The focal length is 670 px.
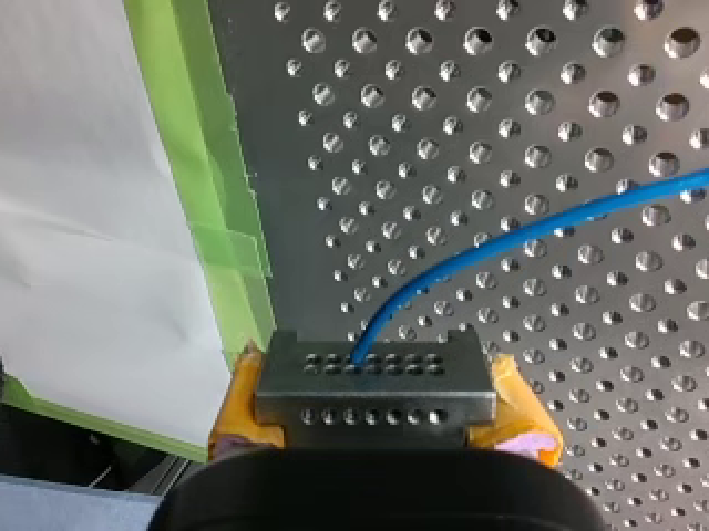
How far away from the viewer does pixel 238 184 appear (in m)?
0.303

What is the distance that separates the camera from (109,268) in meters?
0.399

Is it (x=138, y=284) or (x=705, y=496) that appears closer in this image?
(x=705, y=496)

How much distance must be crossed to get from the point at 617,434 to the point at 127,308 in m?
0.289

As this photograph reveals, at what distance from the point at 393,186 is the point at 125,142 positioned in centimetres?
13.6

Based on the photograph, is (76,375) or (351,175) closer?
(351,175)

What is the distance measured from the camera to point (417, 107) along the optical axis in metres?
0.242

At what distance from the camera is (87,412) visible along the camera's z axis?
54.3 cm

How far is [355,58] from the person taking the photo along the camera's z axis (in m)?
0.240

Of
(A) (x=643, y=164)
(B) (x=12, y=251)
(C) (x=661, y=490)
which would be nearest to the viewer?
(A) (x=643, y=164)

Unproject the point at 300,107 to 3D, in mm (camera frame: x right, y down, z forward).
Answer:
(-21, -62, 263)

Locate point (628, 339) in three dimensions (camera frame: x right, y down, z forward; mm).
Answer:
(111, 30, 270)

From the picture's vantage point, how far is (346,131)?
0.261 m

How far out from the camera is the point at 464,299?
292 mm

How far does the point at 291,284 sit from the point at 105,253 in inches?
5.11

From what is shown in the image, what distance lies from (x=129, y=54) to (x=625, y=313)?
0.749 ft

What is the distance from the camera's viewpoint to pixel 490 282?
0.282m

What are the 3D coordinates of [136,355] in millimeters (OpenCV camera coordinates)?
(-146, 60, 447)

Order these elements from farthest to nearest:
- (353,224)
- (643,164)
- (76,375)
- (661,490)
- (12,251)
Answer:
(76,375), (12,251), (661,490), (353,224), (643,164)

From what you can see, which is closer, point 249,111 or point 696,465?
point 249,111

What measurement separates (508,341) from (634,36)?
142mm

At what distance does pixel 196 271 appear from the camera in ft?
1.175

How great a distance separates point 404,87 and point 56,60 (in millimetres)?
169
